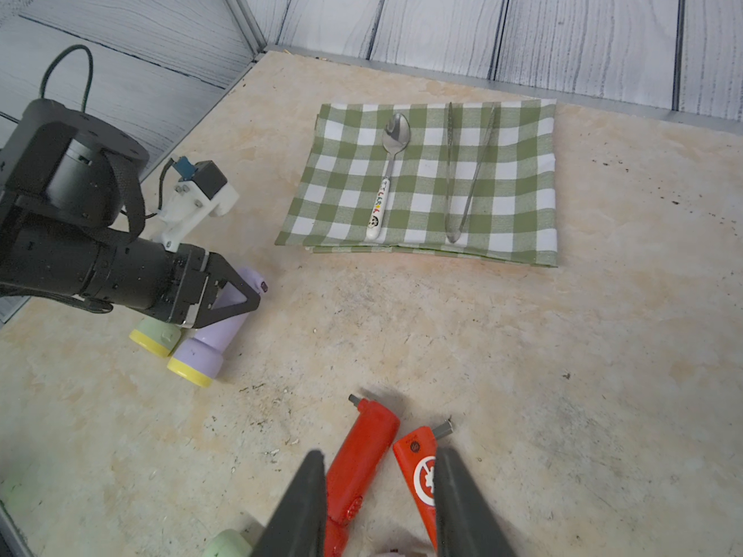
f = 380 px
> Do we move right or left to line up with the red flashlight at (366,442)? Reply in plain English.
For alignment with the red flashlight at (366,442), the direction of travel is left.
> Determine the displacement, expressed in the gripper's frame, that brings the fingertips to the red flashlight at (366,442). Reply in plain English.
The TCP reaches the red flashlight at (366,442) after a tool-frame translation of 1.5 cm to the left, 19.3 cm down and 14.9 cm forward.
